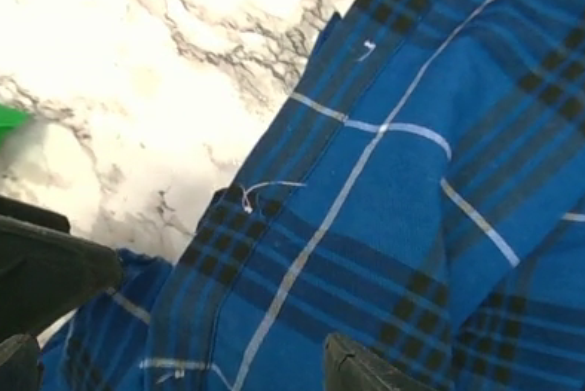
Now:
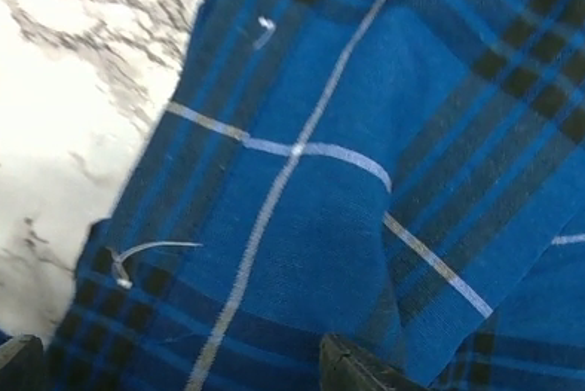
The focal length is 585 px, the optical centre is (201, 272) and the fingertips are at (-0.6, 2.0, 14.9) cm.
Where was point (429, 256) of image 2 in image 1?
[473, 213]
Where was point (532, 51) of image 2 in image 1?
[562, 73]
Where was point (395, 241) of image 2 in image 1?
[448, 201]
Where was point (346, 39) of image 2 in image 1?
[426, 58]
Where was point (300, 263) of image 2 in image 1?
[378, 204]
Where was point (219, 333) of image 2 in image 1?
[312, 245]
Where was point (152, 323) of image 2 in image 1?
[264, 234]
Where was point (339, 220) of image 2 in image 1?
[410, 174]
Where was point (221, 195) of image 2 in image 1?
[324, 156]
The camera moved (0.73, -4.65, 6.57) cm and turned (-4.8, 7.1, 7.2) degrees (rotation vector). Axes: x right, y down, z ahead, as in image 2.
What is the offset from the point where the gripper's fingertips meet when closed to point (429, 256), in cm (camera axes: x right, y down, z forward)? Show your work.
Match in image 1: (473, 213)
Lens distortion: small
With the camera's turn undone = (473, 213) rotated by (4.8, -7.1, -7.2) degrees = (380, 139)
Shift in y = 139 - 256 = -117 px
Pixels from centre = 139 - 272 = -133 px
Depth = (focal length * move down - pixels from centre * move ahead) / shift = (585 * (-4.65) - (-133) * 6.57) / (-117) = (-2720.25 - (-873.81)) / (-117) = -1846.44 / (-117) = 15.8 cm
Right of the camera = (x - centre x) * depth / focal length = (429 - 201) * 15.8 / 585 = 6.2 cm
Down from the camera = (y - centre y) * depth / focal length = (256 - 272) * 15.8 / 585 = -0.4 cm
Offset = (right, down, depth) - fingertips = (6.2, -0.4, 15.8) - (-0.6, 2.0, 14.9) = (6.8, -2.4, 0.9) cm
Would closing now pinch that exact spot? no
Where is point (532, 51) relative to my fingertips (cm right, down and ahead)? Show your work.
Match in image 1: (562, 73)
Lens distortion: small
With the camera's turn undone = (562, 73) rotated by (4.8, -7.1, -7.2) degrees = (450, -7)
Shift in x = 450 - 532 = -82 px
Pixels from centre = 450 - 201 = 249 px
Depth = (focal length * move right - pixels from centre * move ahead) / shift = (585 * 0.73 - 249 * 6.57) / (-82) = (427.05 - 1635.93) / (-82) = -1208.88 / (-82) = 14.7 cm
Right of the camera ≈ 8.4 cm
Down from the camera ≈ -5.7 cm
Offset = (right, down, depth) - fingertips = (8.4, -5.7, 14.7) - (-0.6, 2.0, 14.9) = (9.0, -7.7, -0.2) cm
Would closing now pinch that exact spot? no
